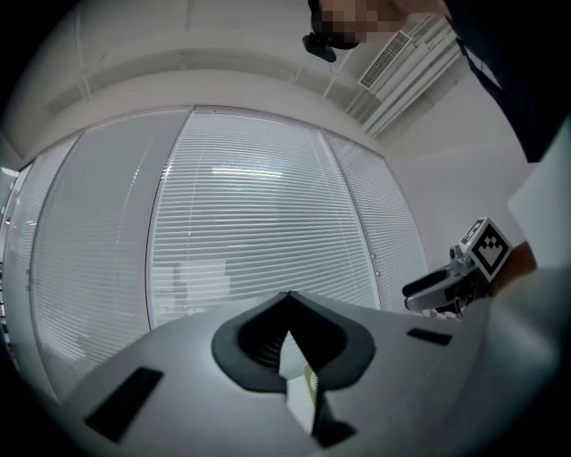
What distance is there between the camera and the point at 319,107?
1.23m

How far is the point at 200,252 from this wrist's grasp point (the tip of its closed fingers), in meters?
0.45

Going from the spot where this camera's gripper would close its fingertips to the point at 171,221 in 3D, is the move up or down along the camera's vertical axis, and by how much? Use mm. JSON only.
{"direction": "up", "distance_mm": 78}

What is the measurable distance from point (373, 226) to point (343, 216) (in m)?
0.27

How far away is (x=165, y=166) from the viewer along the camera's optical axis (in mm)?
466

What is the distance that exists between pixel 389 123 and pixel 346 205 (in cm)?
171.2

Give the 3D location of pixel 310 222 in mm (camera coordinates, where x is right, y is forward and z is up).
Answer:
(122, 641, 28)

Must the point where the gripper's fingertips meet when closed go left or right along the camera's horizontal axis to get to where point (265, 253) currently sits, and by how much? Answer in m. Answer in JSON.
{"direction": "left", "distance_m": 0.087}

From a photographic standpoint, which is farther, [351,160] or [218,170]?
[351,160]

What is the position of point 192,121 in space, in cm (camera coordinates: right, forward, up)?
(-56.9, 59.4, 65.2)

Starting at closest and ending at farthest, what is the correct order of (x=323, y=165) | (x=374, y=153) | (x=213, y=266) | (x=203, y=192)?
(x=213, y=266), (x=203, y=192), (x=323, y=165), (x=374, y=153)

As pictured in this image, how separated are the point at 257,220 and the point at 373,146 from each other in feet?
5.83

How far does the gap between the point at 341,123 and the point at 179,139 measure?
1.58 metres

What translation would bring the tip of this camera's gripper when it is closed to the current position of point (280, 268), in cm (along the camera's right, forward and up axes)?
(-2.8, 40.8, -10.4)

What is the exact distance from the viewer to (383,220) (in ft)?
2.92

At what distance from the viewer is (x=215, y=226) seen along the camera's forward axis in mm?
479

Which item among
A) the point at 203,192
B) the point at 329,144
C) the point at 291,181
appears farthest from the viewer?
the point at 329,144

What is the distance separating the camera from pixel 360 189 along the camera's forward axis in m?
0.90

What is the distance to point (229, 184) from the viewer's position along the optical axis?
0.56m

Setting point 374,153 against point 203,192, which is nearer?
point 203,192

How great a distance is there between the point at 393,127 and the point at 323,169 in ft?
5.75

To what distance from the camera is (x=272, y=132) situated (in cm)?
77.8

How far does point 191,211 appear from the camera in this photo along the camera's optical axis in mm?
461

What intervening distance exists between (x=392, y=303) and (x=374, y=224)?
21.55 inches

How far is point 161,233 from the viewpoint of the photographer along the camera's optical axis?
15.42 inches

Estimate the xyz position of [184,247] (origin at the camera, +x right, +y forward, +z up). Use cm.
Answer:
(-36.2, 41.2, -6.9)
